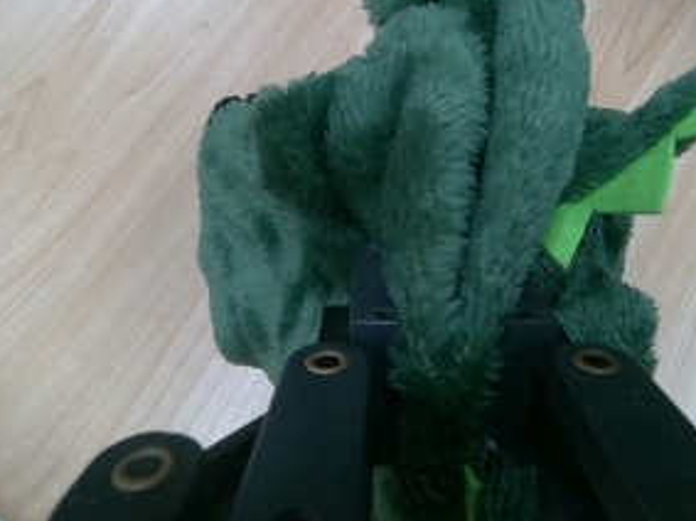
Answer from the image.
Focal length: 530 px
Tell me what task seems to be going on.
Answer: The gripper seems to be grasping a soft plush item to pick it up or move it.
How far off is the point at (25, 65) from the plush toy at pixel (458, 200)? Tell me briefly.
Answer: It comes to 12 inches.
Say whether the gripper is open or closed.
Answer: The gripper is partly open, with its jaws on either side of soft green fabric.
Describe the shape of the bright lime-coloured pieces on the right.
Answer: They are flat and angular, like pointed spikes.
Note to self: check how much farther the point at (284, 52) is from the camera than the plush toy at pixel (458, 200). Tell me briefly.
Answer: Just about 8 inches.
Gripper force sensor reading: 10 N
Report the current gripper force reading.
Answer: 10 N
